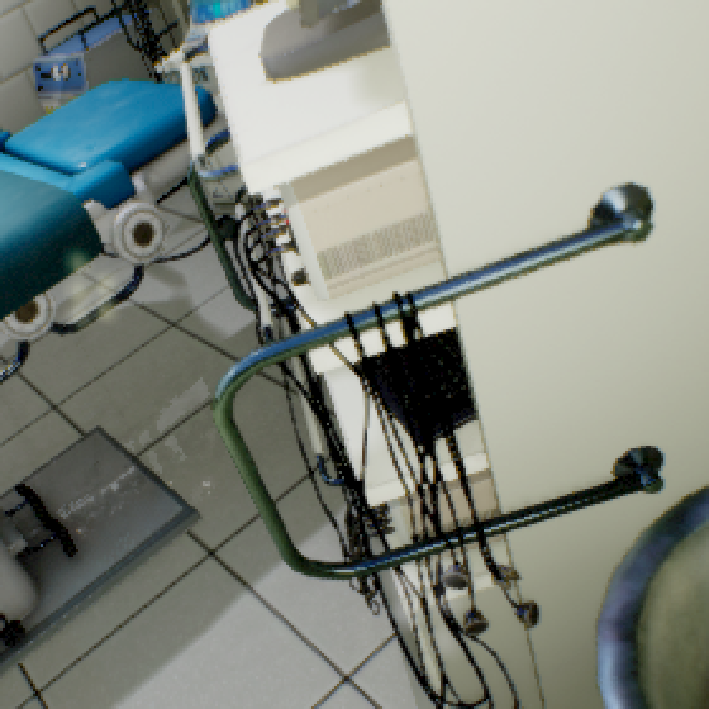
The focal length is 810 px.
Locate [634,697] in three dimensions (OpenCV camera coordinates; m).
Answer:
(0.18, 0.23, 0.56)

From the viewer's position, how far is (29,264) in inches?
54.5

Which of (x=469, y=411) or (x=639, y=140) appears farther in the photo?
(x=469, y=411)

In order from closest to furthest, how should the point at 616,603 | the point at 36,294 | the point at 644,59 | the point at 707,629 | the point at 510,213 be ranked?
the point at 616,603 < the point at 707,629 < the point at 644,59 < the point at 510,213 < the point at 36,294

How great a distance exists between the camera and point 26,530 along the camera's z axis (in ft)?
6.72

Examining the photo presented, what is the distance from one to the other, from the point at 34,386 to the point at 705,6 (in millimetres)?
2464

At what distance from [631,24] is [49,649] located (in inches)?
66.0

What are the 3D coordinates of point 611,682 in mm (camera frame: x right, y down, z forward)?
(172, 228, 572)

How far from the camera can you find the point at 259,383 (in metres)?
2.37

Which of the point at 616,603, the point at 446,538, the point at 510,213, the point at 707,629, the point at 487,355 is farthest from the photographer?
the point at 446,538

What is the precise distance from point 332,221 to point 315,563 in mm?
398

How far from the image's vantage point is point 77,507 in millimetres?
2070

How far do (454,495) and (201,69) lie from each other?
214cm

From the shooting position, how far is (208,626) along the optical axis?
1696 mm

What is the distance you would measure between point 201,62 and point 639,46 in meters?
2.24

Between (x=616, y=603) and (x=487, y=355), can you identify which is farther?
(x=487, y=355)

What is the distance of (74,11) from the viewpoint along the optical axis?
13.1 feet

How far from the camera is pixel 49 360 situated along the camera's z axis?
2.83 meters

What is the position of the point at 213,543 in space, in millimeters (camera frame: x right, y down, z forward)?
(-346, 460, 1895)

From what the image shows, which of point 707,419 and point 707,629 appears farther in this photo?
point 707,419

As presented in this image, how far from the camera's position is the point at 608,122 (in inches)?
30.1

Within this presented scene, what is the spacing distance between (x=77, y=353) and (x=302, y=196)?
217cm

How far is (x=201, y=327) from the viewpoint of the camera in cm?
271
